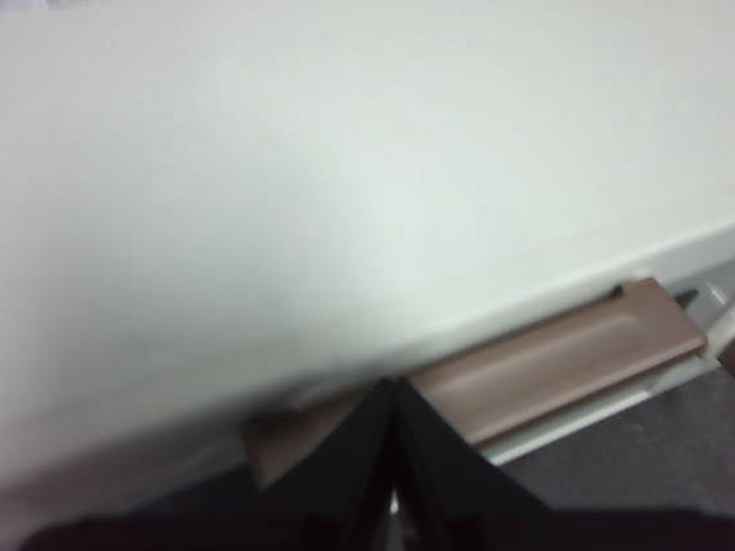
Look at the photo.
[INFO] the spot at 145,453 / the beige handle located at 552,371 distance: 4.4 inches.
[INFO] far object the spot at 393,251 vs the spot at 78,398: The spot at 393,251.
[INFO] the spot at 676,273-the spot at 145,453 closer to camera: The spot at 145,453.
[INFO] the spot at 676,273 ↔ the spot at 393,141 distance: 4.3 inches.
[INFO] the spot at 393,141 vs the beige handle located at 552,371 farther: The spot at 393,141.
